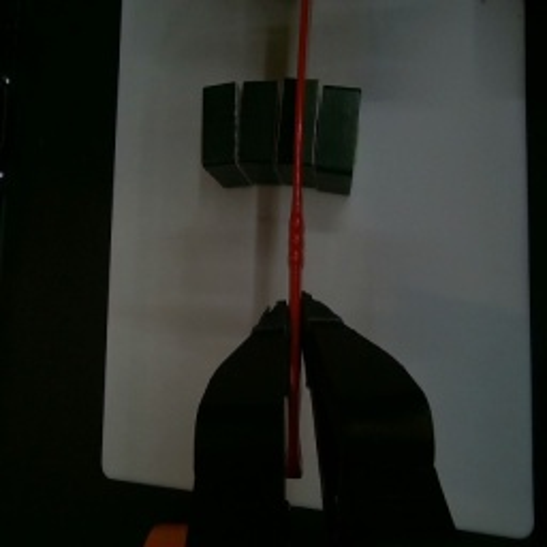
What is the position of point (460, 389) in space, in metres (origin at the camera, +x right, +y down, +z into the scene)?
(0.098, 0.046, 0.176)

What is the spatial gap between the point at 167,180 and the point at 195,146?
0.95 inches

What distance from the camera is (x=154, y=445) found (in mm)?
206

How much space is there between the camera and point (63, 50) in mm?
231

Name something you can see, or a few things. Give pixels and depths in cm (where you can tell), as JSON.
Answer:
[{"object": "blade", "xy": [298, 193]}, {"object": "roll", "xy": [259, 129], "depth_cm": 16.7}]

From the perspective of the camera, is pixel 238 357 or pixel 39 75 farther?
pixel 39 75

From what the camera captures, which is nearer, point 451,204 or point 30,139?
point 451,204

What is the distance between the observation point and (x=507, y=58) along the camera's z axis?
179mm

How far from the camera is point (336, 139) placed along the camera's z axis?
0.524 feet

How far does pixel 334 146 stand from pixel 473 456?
0.140m

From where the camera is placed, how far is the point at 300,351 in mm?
117

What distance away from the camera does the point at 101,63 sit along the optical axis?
8.84 inches

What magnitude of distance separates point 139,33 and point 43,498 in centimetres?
24.0

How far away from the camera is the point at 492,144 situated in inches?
7.03

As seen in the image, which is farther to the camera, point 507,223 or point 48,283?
point 48,283

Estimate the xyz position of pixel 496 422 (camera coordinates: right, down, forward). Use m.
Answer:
(0.115, 0.058, 0.173)

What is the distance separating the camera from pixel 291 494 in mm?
189

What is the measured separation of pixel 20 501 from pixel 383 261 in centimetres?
26.2
